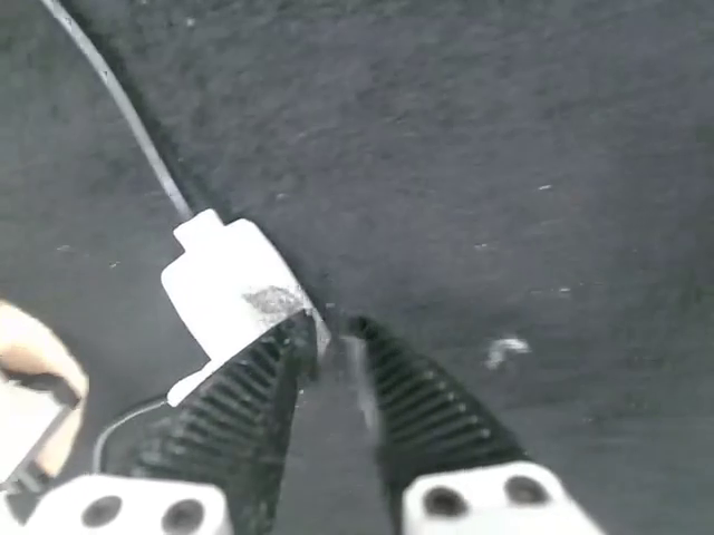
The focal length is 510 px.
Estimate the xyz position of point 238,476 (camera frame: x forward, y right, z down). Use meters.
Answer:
(0.082, -0.018, 0.035)

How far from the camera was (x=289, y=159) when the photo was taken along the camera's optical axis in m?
0.139

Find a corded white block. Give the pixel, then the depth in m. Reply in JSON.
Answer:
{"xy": [235, 284], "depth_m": 0.149}

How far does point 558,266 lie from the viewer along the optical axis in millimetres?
145

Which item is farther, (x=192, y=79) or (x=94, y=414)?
(x=94, y=414)

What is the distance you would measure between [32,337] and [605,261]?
0.189 meters

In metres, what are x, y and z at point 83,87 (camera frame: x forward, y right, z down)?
(0.136, -0.072, -0.046)

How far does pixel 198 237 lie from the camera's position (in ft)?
0.489

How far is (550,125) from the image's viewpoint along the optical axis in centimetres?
12.8

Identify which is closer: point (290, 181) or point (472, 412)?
point (472, 412)

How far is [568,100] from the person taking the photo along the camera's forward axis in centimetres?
12.4

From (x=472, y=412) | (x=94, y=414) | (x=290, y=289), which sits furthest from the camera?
(x=94, y=414)

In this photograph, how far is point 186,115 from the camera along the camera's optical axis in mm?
136

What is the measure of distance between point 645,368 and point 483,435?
9.6 cm

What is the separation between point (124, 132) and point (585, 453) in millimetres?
180

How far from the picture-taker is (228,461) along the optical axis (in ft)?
0.278

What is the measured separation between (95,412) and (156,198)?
0.097m

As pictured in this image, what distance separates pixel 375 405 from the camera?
0.330 ft
